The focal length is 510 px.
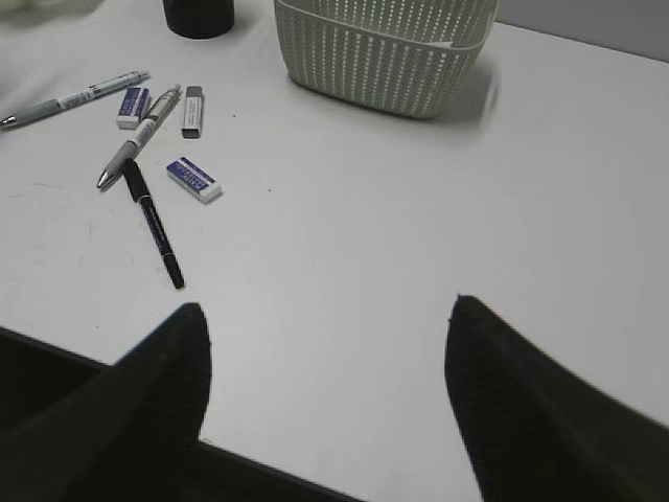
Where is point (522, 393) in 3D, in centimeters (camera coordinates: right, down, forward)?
(3.0, 2.6, 8.2)

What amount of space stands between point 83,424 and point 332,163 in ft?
1.33

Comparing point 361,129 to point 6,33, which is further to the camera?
point 6,33

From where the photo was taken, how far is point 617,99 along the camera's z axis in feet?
1.82

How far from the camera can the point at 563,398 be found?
0.08 metres

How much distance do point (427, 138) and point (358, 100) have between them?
3.09 inches

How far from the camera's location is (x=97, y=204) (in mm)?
417

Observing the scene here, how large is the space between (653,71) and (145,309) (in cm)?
60.1

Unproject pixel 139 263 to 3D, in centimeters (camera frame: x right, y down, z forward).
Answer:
(-14.8, 2.4, 38.6)

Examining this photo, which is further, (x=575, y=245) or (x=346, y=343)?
(x=575, y=245)

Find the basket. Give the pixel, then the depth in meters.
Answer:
[382, 53], 0.456 meters

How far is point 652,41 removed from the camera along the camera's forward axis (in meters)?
0.61

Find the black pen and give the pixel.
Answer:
(155, 231)

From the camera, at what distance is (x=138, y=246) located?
0.40 m

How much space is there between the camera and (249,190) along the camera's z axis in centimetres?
43.8

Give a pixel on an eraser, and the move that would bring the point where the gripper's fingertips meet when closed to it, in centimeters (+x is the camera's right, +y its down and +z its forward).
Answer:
[193,178], offset (-11.8, -7.0, 30.6)

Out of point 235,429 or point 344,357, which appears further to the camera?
point 344,357

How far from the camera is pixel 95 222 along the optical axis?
40.6 centimetres

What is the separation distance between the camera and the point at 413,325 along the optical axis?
37.0 centimetres

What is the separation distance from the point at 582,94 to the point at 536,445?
56.6cm
